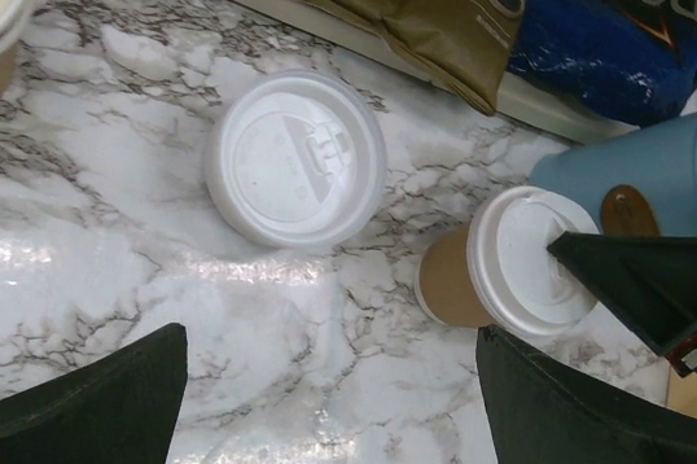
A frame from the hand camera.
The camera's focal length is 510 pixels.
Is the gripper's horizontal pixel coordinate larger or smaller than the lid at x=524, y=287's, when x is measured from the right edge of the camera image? larger
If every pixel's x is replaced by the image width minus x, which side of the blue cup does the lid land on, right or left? right
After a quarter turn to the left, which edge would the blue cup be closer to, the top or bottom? top
